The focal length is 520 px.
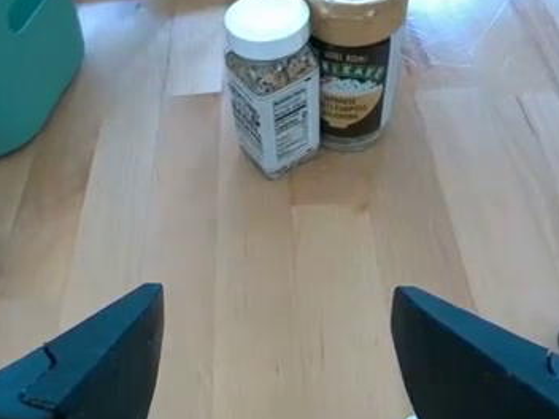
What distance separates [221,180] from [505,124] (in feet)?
0.639

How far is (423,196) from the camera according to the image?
1.081 ft

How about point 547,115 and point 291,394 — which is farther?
point 547,115

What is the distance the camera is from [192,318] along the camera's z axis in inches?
11.31

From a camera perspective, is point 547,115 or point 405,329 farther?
point 547,115

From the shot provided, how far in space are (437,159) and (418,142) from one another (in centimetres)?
1.9

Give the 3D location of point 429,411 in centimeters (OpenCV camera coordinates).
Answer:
(2.6, 3.5, 9.2)

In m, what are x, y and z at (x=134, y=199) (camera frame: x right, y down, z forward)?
(-0.099, -0.007, 0.341)

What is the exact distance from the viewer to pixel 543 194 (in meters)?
0.326

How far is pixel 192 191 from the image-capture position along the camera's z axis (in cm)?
34.2

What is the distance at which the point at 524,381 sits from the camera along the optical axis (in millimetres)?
68

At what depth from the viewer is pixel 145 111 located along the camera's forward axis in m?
0.391

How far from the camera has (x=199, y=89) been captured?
1.318 feet

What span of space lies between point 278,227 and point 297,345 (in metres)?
0.077

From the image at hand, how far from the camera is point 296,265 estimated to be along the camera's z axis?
0.998 ft

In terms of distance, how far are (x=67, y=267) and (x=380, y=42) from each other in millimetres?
228

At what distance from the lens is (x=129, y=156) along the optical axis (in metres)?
0.364

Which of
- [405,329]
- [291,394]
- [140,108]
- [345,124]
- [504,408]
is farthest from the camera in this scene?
[140,108]

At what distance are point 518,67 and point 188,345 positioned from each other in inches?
12.19

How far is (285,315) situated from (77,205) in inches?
6.40

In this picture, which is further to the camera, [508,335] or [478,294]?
[478,294]

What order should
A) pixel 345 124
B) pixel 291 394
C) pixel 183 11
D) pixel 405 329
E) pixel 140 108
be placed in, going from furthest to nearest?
pixel 183 11
pixel 140 108
pixel 345 124
pixel 291 394
pixel 405 329

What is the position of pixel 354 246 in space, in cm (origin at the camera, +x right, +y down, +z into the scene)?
(4.4, 2.2, 31.1)
